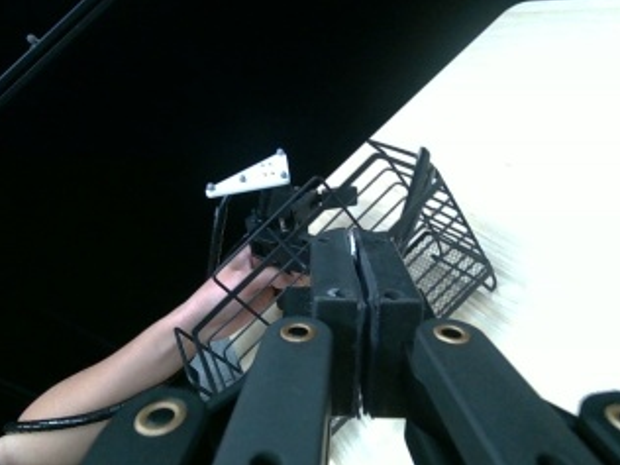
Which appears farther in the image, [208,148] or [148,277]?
[148,277]

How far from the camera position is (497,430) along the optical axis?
2.02 inches

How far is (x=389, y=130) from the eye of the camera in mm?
588

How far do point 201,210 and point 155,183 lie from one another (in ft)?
0.490

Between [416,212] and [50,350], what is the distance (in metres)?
1.321

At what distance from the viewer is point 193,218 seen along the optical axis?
1216mm

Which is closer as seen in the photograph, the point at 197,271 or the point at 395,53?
the point at 395,53

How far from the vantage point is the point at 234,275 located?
41.2 cm

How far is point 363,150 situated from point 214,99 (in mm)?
611

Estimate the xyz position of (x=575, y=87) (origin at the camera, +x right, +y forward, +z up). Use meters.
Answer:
(0.271, 0.435, 0.148)

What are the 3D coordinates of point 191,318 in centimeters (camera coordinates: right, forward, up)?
(-11.5, 41.1, -8.4)

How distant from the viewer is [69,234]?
1.116 meters

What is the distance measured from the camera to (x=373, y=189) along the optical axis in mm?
525

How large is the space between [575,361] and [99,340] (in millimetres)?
1344

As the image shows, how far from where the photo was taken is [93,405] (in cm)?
41.7

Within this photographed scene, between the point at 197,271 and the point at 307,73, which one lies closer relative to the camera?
the point at 307,73

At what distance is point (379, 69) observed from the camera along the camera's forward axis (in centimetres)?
118.7
